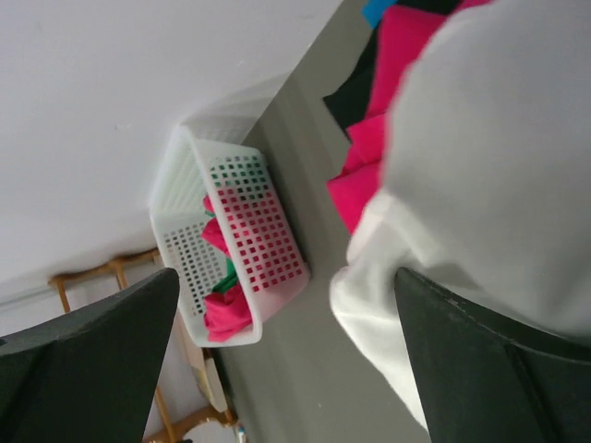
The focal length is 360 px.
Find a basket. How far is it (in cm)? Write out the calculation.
Position in the image: (228, 173)
Edges: (179, 126), (261, 333)
Span in the image = sqrt((261 - 179)^2 + (333 - 126)^2) = 223 px
Actual span ≈ 24.5 cm
Depth = focal length * actual span / span in the image = 360 * 24.5 / 223 = 39.6 cm
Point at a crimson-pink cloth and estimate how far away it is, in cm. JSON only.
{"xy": [226, 316], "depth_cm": 41.0}
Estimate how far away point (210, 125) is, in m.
0.44
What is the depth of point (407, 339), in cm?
13.5
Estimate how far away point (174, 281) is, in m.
0.14
